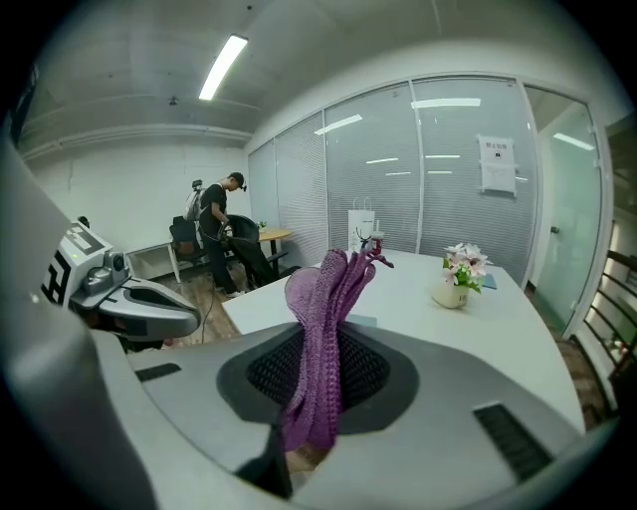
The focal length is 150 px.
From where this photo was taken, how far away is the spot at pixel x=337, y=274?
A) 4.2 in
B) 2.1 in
A)

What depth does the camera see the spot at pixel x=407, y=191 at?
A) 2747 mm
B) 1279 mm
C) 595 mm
B)

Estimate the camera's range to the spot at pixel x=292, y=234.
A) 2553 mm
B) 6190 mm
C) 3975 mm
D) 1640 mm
A)

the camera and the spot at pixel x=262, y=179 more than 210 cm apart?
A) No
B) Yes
B)

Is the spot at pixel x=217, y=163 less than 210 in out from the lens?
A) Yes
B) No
A)

